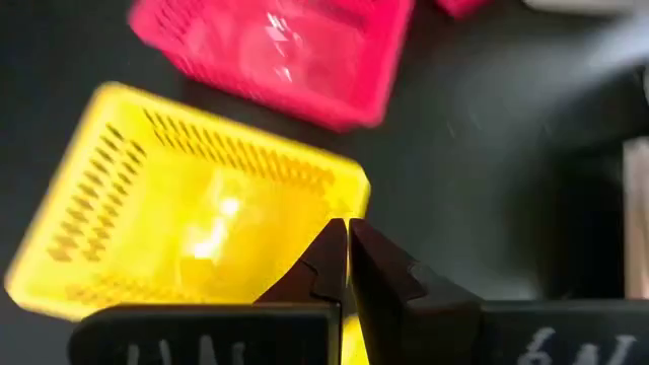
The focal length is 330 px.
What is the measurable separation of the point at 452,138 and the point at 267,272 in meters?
0.185

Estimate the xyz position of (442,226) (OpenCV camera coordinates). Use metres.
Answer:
(0.093, 0.034, 0.261)

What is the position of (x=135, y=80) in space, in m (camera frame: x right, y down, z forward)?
(-0.134, -0.073, 0.231)

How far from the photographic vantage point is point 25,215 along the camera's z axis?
7.97 inches

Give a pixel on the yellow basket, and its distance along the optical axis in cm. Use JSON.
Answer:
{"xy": [194, 214], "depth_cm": 22.3}

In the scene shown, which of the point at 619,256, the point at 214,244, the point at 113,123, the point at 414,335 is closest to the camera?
the point at 414,335

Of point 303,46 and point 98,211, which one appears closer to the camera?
point 98,211

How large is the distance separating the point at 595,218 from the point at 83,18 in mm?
444

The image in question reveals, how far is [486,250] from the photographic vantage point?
265mm

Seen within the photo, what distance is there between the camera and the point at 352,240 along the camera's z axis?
0.303ft

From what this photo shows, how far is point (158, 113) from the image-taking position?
18.1 centimetres

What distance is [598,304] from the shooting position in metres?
0.037

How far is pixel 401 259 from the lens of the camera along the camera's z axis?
0.250 feet

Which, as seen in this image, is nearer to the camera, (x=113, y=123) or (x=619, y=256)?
(x=113, y=123)

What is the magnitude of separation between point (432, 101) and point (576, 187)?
0.155 meters

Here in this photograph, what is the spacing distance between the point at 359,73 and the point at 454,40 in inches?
4.37

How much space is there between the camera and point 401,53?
0.284 m

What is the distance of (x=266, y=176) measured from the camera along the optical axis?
9.25 inches
